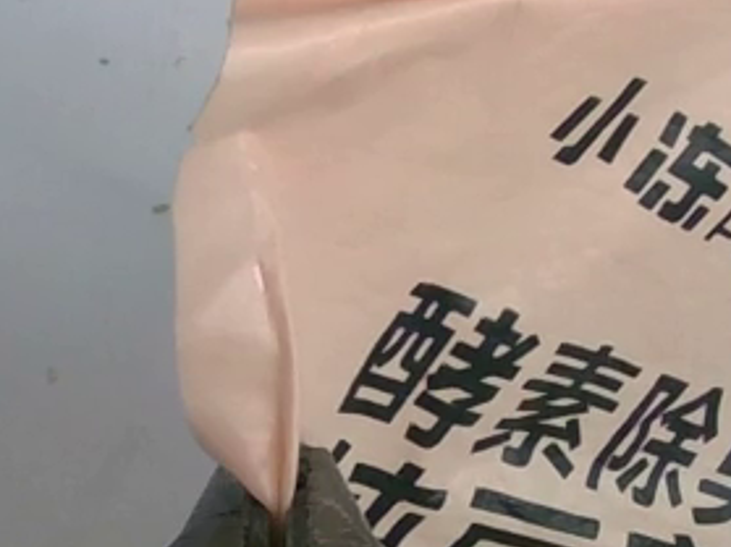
Question: Hey, which is nearer the camera, the spot at pixel (637, 438) or the spot at pixel (596, 171)?
1) the spot at pixel (596, 171)
2) the spot at pixel (637, 438)
Answer: 1) the spot at pixel (596, 171)

Question: Hey, which is nearer the camera, the spot at pixel (478, 503) or the spot at pixel (252, 74)?
1) the spot at pixel (252, 74)
2) the spot at pixel (478, 503)
Answer: 1) the spot at pixel (252, 74)

Question: Hey, which is nearer the camera, the spot at pixel (302, 341) or the spot at pixel (6, 349)?
1) the spot at pixel (6, 349)
2) the spot at pixel (302, 341)
Answer: 2) the spot at pixel (302, 341)

Question: What's the camera's distance to the spot at pixel (208, 441)?
1) 25 cm
2) 12 cm
Answer: 2) 12 cm

